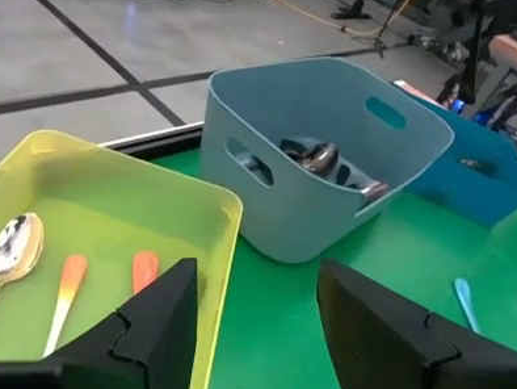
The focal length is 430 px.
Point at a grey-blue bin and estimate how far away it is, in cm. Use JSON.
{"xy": [315, 99], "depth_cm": 54.4}
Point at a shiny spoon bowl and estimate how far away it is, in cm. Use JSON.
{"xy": [19, 245], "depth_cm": 31.9}
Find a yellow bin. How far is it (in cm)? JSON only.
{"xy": [117, 206], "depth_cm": 38.6}
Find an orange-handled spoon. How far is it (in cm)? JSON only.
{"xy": [74, 272], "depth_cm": 33.2}
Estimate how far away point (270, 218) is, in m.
0.376
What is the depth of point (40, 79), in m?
1.965
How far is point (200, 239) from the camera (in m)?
0.388
